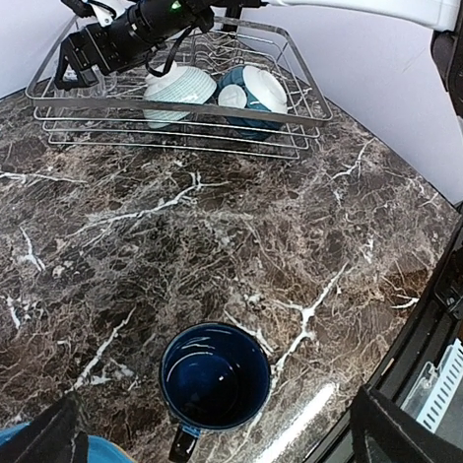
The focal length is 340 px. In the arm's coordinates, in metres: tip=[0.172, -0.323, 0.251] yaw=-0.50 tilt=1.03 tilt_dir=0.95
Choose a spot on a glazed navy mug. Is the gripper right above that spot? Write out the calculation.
Glazed navy mug: at (215, 370)
Where the gripper would land: (167, 427)
Offset right in the image ≈ 0.044 m
Offset up in the image ≈ 0.058 m
Image right, in the arm's axes = (cos(yaw), sin(yaw)) = (cos(-0.50), sin(-0.50)) = (0.878, -0.479)
Image up, in the arm's axes = (-sin(yaw), cos(yaw)) = (0.479, 0.878)
Move = offset right × image right + offset up × image up = 0.044 × (0.878, -0.479) + 0.058 × (0.479, 0.878) = (0.066, 0.030) m
Goal = tip + move = (0.172, -0.323) + (0.066, 0.030) = (0.238, -0.293) m
Distance to move = √(0.066² + 0.030²) = 0.072 m
Lined up (within 0.02 m)? 0.072 ≥ 0.02, so no
